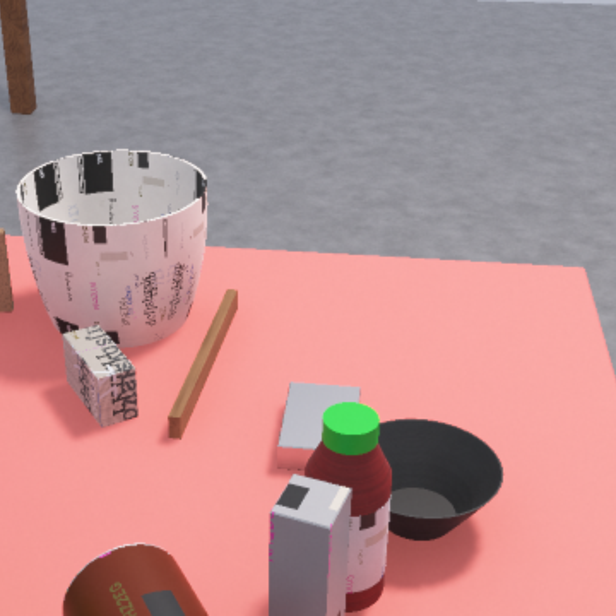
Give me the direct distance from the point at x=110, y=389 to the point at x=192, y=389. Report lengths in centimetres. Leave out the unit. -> 5.9
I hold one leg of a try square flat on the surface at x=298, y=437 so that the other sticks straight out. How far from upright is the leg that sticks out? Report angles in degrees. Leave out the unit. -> 0
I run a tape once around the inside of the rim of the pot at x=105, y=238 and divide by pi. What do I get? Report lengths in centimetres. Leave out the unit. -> 14.3
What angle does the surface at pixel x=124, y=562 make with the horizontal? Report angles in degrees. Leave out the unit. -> 2
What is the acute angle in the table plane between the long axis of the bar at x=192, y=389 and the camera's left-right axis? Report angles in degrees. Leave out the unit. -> 81
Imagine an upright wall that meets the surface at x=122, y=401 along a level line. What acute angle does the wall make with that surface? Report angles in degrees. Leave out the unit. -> 0
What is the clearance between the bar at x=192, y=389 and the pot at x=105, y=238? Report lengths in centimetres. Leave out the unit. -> 2.2
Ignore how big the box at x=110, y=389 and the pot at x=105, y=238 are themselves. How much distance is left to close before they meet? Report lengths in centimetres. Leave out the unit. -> 2.3
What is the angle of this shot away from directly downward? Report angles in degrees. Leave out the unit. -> 60
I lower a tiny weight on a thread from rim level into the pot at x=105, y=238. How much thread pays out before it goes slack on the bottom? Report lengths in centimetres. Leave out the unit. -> 10.8
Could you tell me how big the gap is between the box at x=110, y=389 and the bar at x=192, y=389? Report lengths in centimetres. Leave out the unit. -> 2.7
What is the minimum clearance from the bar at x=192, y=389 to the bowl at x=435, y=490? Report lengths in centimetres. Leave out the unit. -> 12.5
